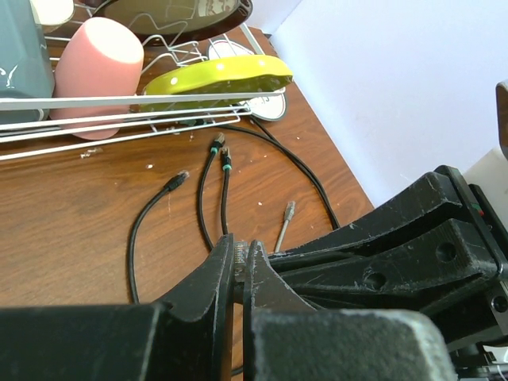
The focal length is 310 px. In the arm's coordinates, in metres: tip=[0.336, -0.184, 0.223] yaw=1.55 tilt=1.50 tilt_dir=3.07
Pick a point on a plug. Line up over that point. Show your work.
Plug: at (238, 258)
Going straight down, the gripper lands at: (109, 328)
Gap right in the image ~ -0.011 m, after correcting for the viewing angle (in raw pixels, the point is right of the landing spot)
Gap up in the image ~ -0.015 m, after correcting for the viewing angle (in raw pixels, the point is above the landing spot)
Image right, in the arm's axes = (cos(yaw), sin(yaw)) = (cos(1.55), sin(1.55)) = (0.021, 1.000)
Image up, in the arm's axes = (-sin(yaw), cos(yaw)) = (-1.000, 0.021)
Move = gap right * image right + gap up * image up = -0.011 * (0.021, 1.000) + (-0.015) * (-1.000, 0.021) = (0.015, -0.011) m
New position = tip + move = (0.336, -0.184) + (0.015, -0.011) = (0.351, -0.195) m
Length of the move = sqrt(0.015**2 + (-0.011)**2) = 0.019 m
Lined up before the move (within 0.02 m)? 0.019 < 0.02, so yes
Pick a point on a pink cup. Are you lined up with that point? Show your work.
Pink cup: at (95, 71)
Going straight down, the gripper lands at: (109, 328)
Gap right in the image ~ -0.095 m
Gap up in the image ~ 0.182 m
Image right, in the arm's axes = (cos(yaw), sin(yaw)) = (cos(1.55), sin(1.55)) = (0.021, 1.000)
Image up, in the arm's axes = (-sin(yaw), cos(yaw)) = (-1.000, 0.021)
Move = gap right * image right + gap up * image up = -0.095 * (0.021, 1.000) + 0.182 * (-1.000, 0.021) = (-0.184, -0.091) m
New position = tip + move = (0.336, -0.184) + (-0.184, -0.091) = (0.152, -0.275) m
Length of the move = sqrt((-0.184)**2 + (-0.091)**2) = 0.205 m
Lined up (within 0.02 m)? 0.205 >= 0.02, so no
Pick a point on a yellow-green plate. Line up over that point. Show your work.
Yellow-green plate: at (214, 75)
Going straight down, the gripper lands at: (109, 328)
Gap right in the image ~ -0.003 m
Gap up in the image ~ 0.200 m
Image right, in the arm's axes = (cos(yaw), sin(yaw)) = (cos(1.55), sin(1.55)) = (0.021, 1.000)
Image up, in the arm's axes = (-sin(yaw), cos(yaw)) = (-1.000, 0.021)
Move = gap right * image right + gap up * image up = -0.003 * (0.021, 1.000) + 0.200 * (-1.000, 0.021) = (-0.200, 0.001) m
New position = tip + move = (0.336, -0.184) + (-0.200, 0.001) = (0.136, -0.183) m
Length of the move = sqrt((-0.200)**2 + 0.001**2) = 0.200 m
Lined up before the move (within 0.02 m)? 0.200 >= 0.02, so no
